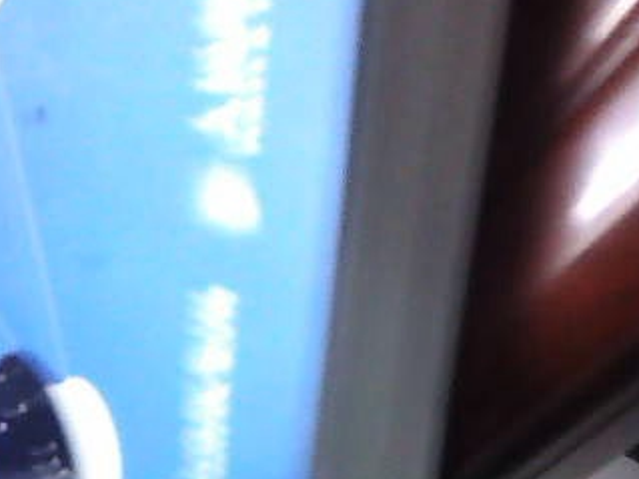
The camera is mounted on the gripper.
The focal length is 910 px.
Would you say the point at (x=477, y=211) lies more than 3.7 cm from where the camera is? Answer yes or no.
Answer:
Yes.
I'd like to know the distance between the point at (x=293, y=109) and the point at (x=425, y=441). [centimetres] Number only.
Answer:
3.4
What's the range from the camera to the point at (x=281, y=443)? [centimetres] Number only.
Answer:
8.3
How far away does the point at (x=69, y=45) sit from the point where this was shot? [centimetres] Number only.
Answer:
10.5
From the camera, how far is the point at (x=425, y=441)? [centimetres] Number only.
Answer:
8.7
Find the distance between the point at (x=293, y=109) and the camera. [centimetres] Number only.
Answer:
7.8
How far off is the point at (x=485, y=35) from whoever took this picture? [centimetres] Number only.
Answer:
7.8
